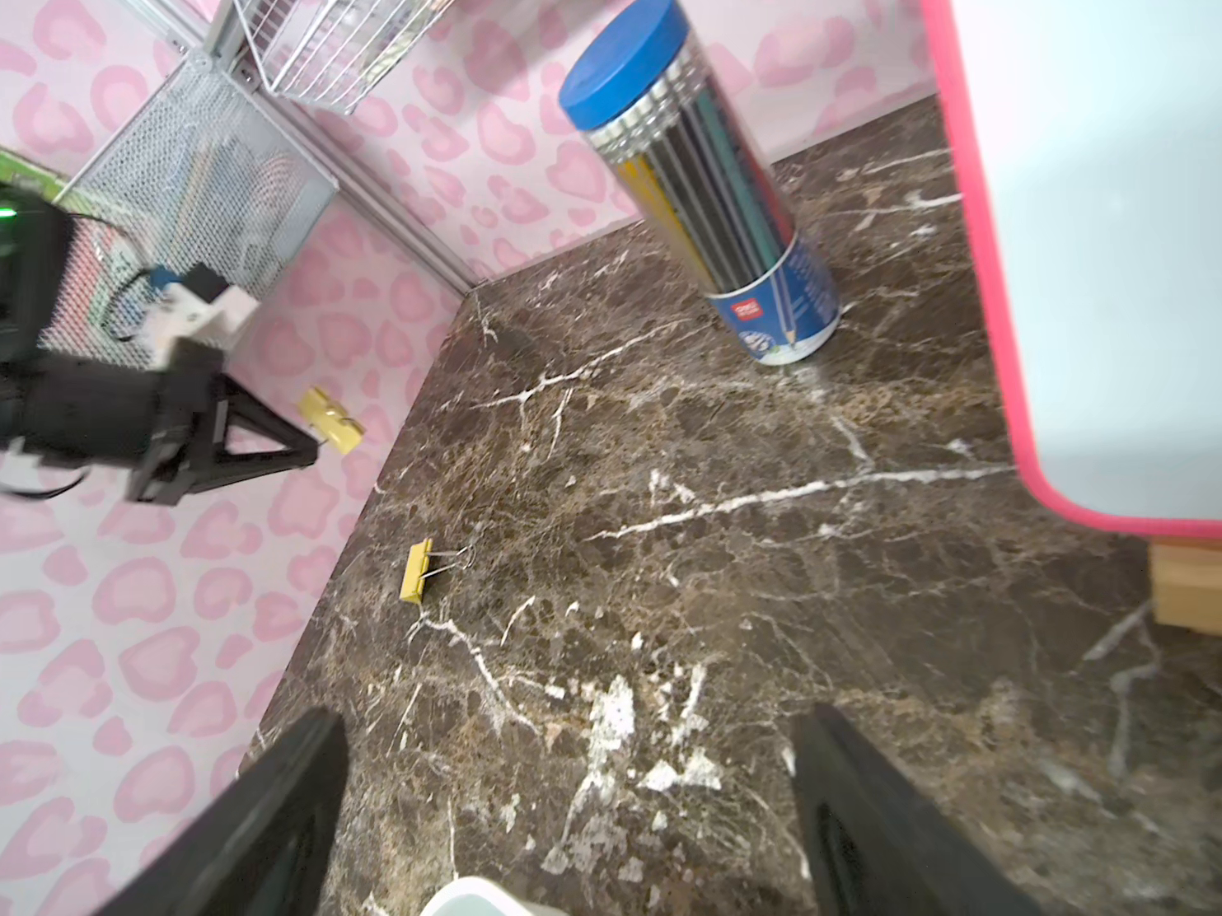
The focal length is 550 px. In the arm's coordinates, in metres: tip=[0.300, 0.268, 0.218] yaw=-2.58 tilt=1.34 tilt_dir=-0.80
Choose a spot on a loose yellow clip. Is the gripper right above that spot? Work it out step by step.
Loose yellow clip: at (415, 572)
Where the gripper would land: (931, 896)
Gap right in the image ≈ -0.331 m
Gap up in the image ≈ 0.244 m
Image right, in the arm's axes = (cos(yaw), sin(yaw)) = (cos(-2.58), sin(-2.58)) = (-0.846, -0.533)
Image up, in the arm's axes = (-sin(yaw), cos(yaw)) = (0.533, -0.846)
Move = gap right × image right + gap up × image up = -0.331 × (-0.846, -0.533) + 0.244 × (0.533, -0.846) = (0.410, -0.030) m
Target = tip + move = (0.300, 0.268) + (0.410, -0.030) = (0.710, 0.238) m
Distance to move = √(0.410² + (-0.030)²) = 0.411 m
Lined up (within 0.02 m)? 0.411 ≥ 0.02, so no
